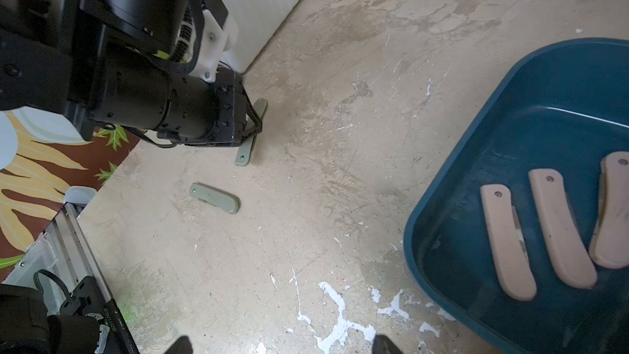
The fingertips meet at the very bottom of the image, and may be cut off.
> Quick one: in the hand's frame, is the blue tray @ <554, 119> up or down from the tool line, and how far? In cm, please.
5.3 up
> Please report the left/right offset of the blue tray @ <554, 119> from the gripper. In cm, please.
27.1 to the right
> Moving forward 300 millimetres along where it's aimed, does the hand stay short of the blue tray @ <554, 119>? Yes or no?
No.
